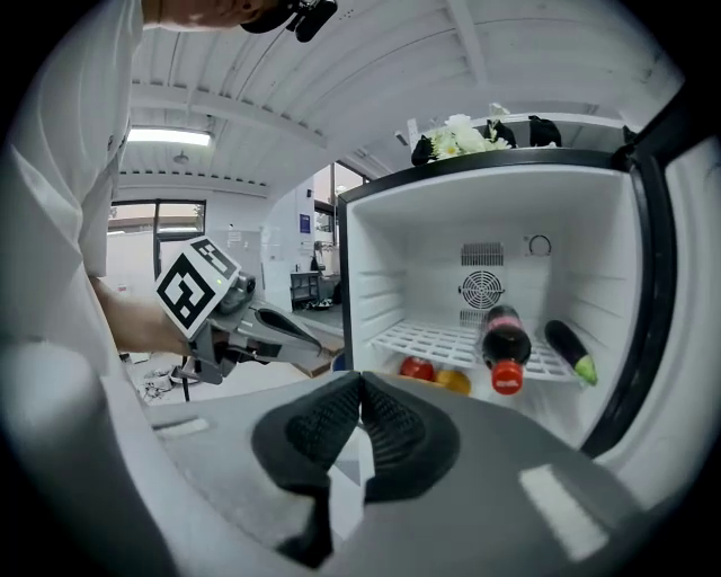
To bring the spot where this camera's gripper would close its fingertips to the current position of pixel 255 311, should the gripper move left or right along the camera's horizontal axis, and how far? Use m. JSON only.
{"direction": "left", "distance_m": 0.122}

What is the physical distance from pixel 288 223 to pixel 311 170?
1.358 m

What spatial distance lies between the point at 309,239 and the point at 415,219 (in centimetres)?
375.5

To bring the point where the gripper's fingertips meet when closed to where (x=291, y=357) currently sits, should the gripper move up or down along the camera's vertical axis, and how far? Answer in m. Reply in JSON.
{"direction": "down", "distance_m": 0.028}

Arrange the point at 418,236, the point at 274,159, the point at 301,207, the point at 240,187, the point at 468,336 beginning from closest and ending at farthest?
the point at 468,336 → the point at 418,236 → the point at 274,159 → the point at 240,187 → the point at 301,207

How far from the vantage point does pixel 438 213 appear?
26.8 centimetres

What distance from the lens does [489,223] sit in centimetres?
29.2

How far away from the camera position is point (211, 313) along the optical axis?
12.8 cm

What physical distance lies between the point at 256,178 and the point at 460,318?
3.677m

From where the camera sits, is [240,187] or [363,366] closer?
[363,366]

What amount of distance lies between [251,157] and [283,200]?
1.278m

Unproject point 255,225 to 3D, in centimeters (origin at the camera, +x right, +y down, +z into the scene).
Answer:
(-203.3, -115.9, 284.0)

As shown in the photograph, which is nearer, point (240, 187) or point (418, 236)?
point (418, 236)

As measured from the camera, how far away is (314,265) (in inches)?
149.17

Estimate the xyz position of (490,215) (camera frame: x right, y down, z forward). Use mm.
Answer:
(235, -129, 254)

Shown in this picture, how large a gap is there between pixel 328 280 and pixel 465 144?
368.1cm

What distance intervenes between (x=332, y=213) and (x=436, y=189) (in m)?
4.684

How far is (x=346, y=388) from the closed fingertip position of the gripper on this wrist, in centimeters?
1.9

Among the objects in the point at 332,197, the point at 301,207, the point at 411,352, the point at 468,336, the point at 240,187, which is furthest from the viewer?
the point at 332,197

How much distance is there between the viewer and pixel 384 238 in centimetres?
33.1

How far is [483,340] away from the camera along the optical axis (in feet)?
0.604

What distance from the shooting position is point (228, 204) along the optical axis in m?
2.451

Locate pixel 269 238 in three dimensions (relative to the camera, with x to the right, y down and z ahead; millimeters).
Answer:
(-1750, -921, 2950)

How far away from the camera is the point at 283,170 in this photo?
7.939 feet

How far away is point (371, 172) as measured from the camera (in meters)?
4.920

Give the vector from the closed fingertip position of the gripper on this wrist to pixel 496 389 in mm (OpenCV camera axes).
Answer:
(129, 40, 10)

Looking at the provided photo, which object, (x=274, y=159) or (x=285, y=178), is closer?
(x=274, y=159)
